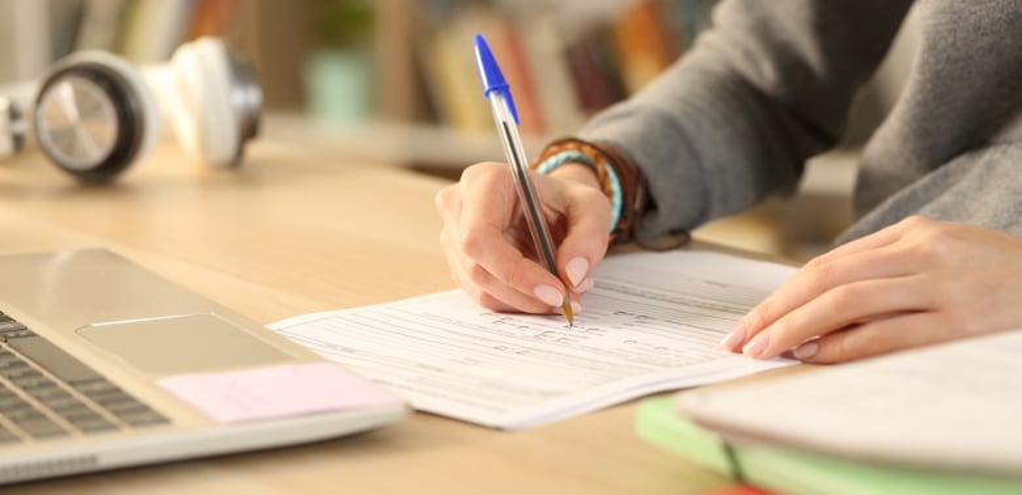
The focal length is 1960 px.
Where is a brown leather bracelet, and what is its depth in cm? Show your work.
Position in the image: (622, 174)
Edge pixels: (569, 138), (640, 216)
Span in pixels = √((640 − 569)² + (216 − 138)²) = 105 px
Actual span ≈ 5.7 cm
Distance = focal length × actual span / span in pixels = 1960 × 5.7 / 105 = 106.4 cm
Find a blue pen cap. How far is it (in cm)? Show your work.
Position in the image: (492, 75)
Edge pixels: (475, 36), (516, 125)
Span in pixels = √((516 − 475)² + (125 − 36)²) = 98 px
Actual span ≈ 4.7 cm
Distance = focal length × actual span / span in pixels = 1960 × 4.7 / 98 = 94.0 cm
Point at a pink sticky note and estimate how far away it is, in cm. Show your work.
Position in the image: (275, 392)
Edge pixels: (162, 386), (395, 397)
Span in pixels = √((395 − 162)² + (397 − 386)²) = 233 px
Actual span ≈ 8.8 cm
Distance = focal length × actual span / span in pixels = 1960 × 8.8 / 233 = 74.0 cm
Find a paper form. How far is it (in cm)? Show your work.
Position in the image: (548, 354)
Edge pixels: (270, 326), (792, 271)
Span in pixels = √((792 − 270)² + (326 − 271)²) = 525 px
Actual span ≈ 22.9 cm
Distance = focal length × actual span / span in pixels = 1960 × 22.9 / 525 = 85.5 cm
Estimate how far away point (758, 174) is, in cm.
116.0
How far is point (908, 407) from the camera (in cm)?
66.4
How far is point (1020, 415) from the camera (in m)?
0.660
